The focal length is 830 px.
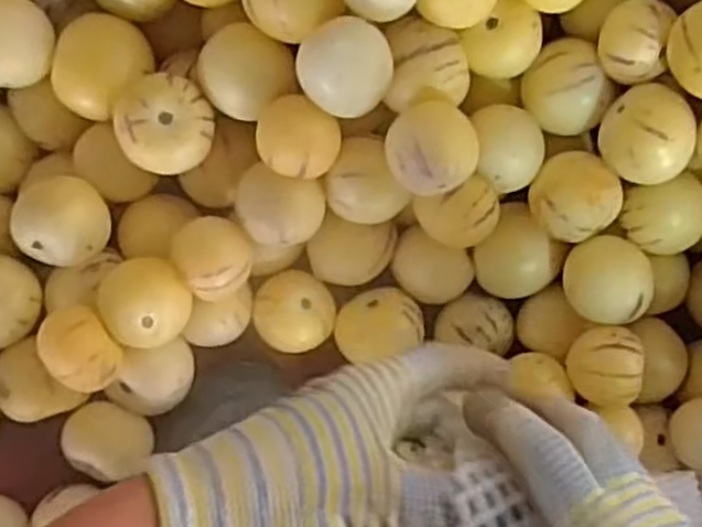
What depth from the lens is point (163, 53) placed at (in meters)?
0.490

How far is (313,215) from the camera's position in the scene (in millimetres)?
463

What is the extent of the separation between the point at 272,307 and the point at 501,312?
0.453 ft

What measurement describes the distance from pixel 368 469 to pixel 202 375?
23.5cm

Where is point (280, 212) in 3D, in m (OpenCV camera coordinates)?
(-0.037, -0.028, 0.455)

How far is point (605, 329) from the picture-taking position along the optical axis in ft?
1.548

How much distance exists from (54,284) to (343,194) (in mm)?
173

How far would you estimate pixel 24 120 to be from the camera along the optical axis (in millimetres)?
500

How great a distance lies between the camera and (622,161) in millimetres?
439

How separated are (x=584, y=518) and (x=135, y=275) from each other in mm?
275

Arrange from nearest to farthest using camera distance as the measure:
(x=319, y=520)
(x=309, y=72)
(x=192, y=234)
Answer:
(x=319, y=520) → (x=309, y=72) → (x=192, y=234)

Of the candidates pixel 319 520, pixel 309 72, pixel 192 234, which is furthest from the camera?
pixel 192 234

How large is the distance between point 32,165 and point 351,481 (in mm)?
316

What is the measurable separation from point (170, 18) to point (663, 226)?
1.020ft

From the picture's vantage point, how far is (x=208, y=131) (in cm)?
45.6

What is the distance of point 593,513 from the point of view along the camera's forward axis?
0.937ft

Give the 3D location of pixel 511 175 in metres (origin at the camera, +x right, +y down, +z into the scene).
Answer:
(0.092, -0.050, 0.463)

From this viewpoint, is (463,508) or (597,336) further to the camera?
(597,336)

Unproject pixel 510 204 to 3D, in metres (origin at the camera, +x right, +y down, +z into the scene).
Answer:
(0.097, -0.035, 0.490)

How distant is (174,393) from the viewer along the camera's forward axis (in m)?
0.494

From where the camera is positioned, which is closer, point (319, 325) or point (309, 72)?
point (309, 72)

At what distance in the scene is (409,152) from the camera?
0.419m

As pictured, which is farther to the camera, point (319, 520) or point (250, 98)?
point (250, 98)
